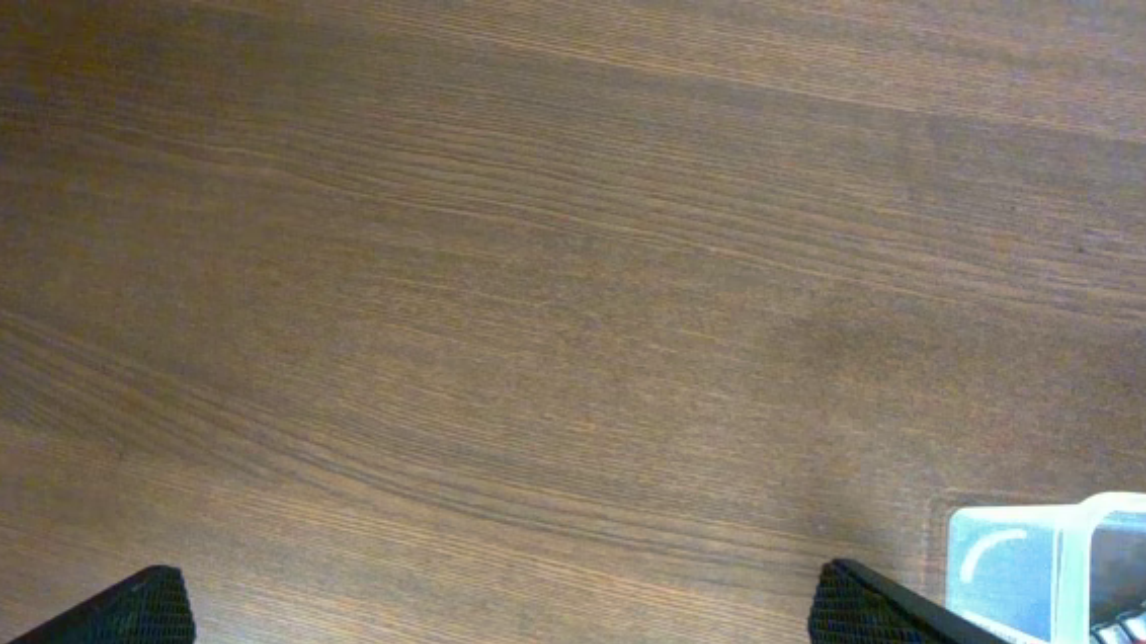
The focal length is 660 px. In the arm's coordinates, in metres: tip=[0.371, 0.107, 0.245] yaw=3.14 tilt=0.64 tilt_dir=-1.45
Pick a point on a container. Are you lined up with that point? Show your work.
Container: at (1051, 564)
Where the gripper would land, going straight down: (548, 517)
Gap right in the image ≈ 0.248 m
Gap up in the image ≈ -0.021 m
Image right, in the arm's axes = (cos(yaw), sin(yaw)) = (cos(3.14), sin(3.14)) = (-1.000, 0.002)
Image up, in the arm's axes = (-sin(yaw), cos(yaw)) = (-0.002, -1.000)
Move = gap right × image right + gap up × image up = 0.248 × (-1.000, 0.002) + (-0.021) × (-0.002, -1.000) = (-0.248, 0.021) m
Target = tip + move = (0.371, 0.107) + (-0.248, 0.021) = (0.123, 0.128) m
Distance to move = √((-0.248)² + 0.021²) = 0.249 m
Lined up (within 0.02 m)? 0.249 ≥ 0.02, so no
